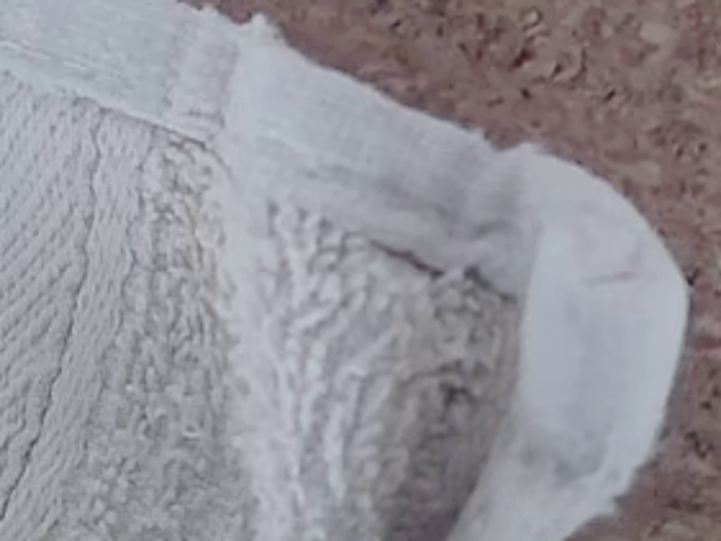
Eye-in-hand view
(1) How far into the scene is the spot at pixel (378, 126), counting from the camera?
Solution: 99mm.
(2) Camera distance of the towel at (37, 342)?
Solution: 113mm.
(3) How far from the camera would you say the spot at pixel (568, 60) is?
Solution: 100mm.
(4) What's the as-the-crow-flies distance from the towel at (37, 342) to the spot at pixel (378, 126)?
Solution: 34mm.
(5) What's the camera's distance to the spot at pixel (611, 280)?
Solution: 95mm.
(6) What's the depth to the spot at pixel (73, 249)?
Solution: 111mm.
